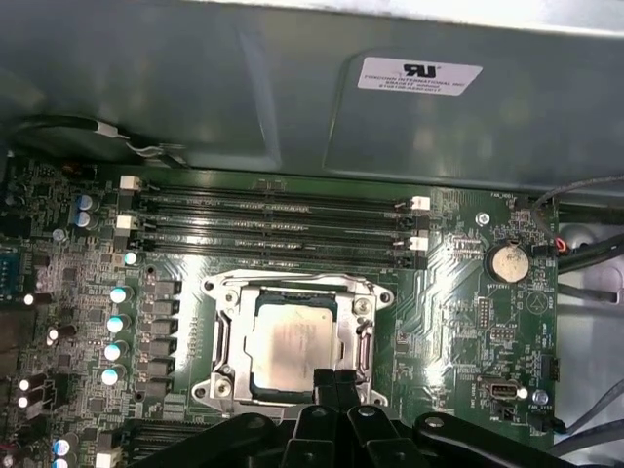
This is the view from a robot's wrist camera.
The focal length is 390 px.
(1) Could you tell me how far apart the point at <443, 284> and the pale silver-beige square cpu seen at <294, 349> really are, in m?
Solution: 0.087
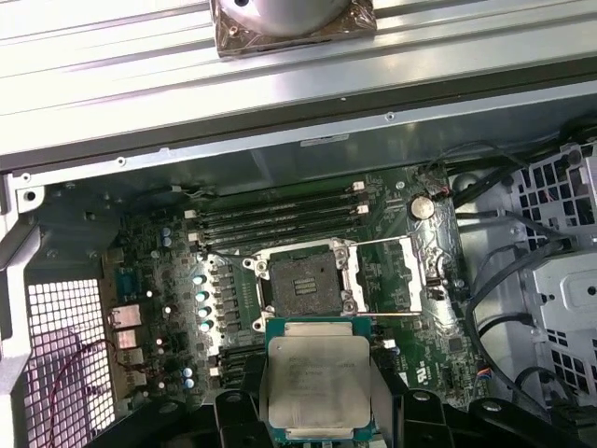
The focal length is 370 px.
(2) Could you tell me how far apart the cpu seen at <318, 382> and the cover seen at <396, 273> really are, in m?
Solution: 0.192
